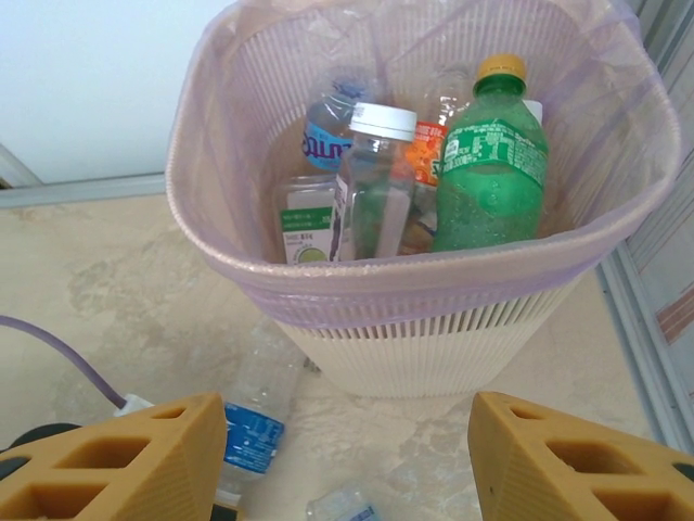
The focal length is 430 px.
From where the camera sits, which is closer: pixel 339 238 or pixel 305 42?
pixel 339 238

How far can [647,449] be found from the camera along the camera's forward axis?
6.7 centimetres

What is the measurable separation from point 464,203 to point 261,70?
0.619 ft

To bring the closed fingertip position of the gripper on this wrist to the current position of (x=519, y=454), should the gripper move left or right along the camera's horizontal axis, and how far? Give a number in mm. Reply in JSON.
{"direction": "right", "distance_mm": 27}

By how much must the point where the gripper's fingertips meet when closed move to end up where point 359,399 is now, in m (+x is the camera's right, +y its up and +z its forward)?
(0.015, -0.112, 0.344)

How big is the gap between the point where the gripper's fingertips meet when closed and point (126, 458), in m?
0.044

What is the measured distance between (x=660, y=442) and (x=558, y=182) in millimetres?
277

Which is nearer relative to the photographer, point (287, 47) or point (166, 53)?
point (287, 47)

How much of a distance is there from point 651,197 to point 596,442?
0.132 metres

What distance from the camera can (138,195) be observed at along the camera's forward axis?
2.107ft

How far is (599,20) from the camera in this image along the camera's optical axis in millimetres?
236

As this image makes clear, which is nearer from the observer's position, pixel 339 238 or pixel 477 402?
pixel 477 402

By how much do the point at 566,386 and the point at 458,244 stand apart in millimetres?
271

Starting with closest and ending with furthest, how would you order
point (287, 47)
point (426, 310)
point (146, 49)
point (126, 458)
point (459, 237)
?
point (126, 458)
point (426, 310)
point (459, 237)
point (287, 47)
point (146, 49)

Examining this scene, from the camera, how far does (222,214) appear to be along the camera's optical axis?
24.1cm

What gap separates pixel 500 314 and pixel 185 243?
1.525ft

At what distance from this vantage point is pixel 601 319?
1.466 ft

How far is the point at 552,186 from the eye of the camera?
0.293 m

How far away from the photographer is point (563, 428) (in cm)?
7.3

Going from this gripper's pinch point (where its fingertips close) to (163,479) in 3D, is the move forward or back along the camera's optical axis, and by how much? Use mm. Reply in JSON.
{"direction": "back", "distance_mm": 28}

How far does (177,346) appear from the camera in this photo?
0.498 meters

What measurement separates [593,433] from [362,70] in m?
0.329

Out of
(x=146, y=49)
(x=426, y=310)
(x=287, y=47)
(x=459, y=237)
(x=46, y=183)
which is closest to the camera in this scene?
(x=426, y=310)

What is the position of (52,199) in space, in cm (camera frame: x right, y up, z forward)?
(-45.9, 9.2, 66.6)

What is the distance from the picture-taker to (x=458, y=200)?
0.240 meters

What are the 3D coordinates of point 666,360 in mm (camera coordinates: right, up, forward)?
(346, -111, 455)

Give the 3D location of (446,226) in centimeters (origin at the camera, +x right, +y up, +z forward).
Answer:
(5.9, 1.8, 24.8)
